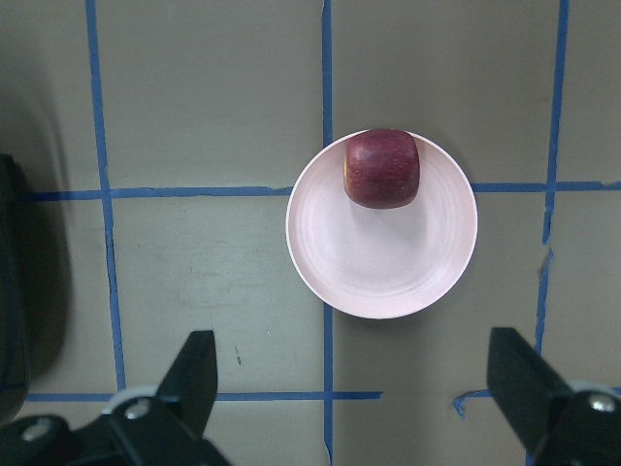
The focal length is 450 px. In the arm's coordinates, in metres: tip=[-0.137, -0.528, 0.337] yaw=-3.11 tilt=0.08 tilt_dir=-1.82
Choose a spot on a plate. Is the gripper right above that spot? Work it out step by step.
Plate: at (378, 264)
Spot straight below the gripper: (330, 226)
Gap right in the picture ~ 0.053 m
Gap up in the picture ~ -0.043 m
Picture right, in the arm's axes = (cos(yaw), sin(yaw)) = (cos(-3.11), sin(-3.11)) = (-1.000, -0.032)
Picture up, in the arm's axes = (-sin(yaw), cos(yaw)) = (0.032, -1.000)
Move = gap right * picture right + gap up * picture up = 0.053 * (-1.000, -0.032) + (-0.043) * (0.032, -1.000) = (-0.054, 0.041) m
New position = tip + move = (-0.137, -0.528) + (-0.054, 0.041) = (-0.191, -0.487) m
Distance to move = sqrt((-0.054)**2 + 0.041**2) = 0.068 m
Lined up (within 0.02 m)? 0.068 >= 0.02, so no
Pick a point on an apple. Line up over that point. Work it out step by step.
Apple: at (382, 165)
Spot straight below the gripper: (330, 226)
Gap right in the picture ~ 0.047 m
Gap up in the picture ~ 0.064 m
Picture right, in the arm's axes = (cos(yaw), sin(yaw)) = (cos(-3.11), sin(-3.11)) = (-1.000, -0.032)
Picture up, in the arm's axes = (-sin(yaw), cos(yaw)) = (0.032, -1.000)
Move = gap right * picture right + gap up * picture up = 0.047 * (-1.000, -0.032) + 0.064 * (0.032, -1.000) = (-0.045, -0.066) m
New position = tip + move = (-0.137, -0.528) + (-0.045, -0.066) = (-0.182, -0.594) m
Distance to move = sqrt((-0.045)**2 + (-0.066)**2) = 0.080 m
Lined up before the move (within 0.02 m)? 0.080 >= 0.02, so no
